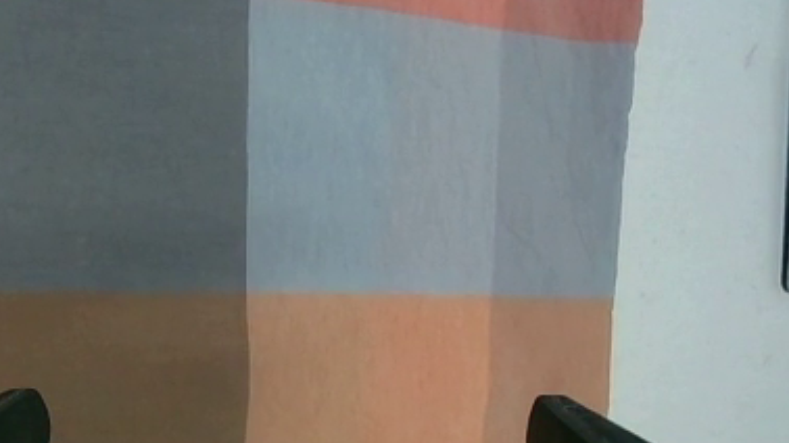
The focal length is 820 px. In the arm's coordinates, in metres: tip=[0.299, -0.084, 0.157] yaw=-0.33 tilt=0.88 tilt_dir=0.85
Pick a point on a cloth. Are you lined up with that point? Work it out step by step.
Cloth: pixel (197, 120)
Where the gripper would land if it went straight down: (132, 332)
Gap right in the image ≈ 0.023 m
Gap up in the image ≈ 0.070 m
Image right, in the arm's axes = (cos(yaw), sin(yaw)) = (cos(-0.33), sin(-0.33)) = (0.946, -0.324)
Image up, in the arm's axes = (-sin(yaw), cos(yaw)) = (0.324, 0.946)
Move = gap right × image right + gap up × image up = 0.023 × (0.946, -0.324) + 0.070 × (0.324, 0.946) = (0.044, 0.059) m
Target = tip + move = (0.299, -0.084) + (0.044, 0.059) = (0.343, -0.025) m
Length of the move = √(0.044² + 0.059²) = 0.074 m
Lined up (within 0.02 m)? 0.074 ≥ 0.02, so no
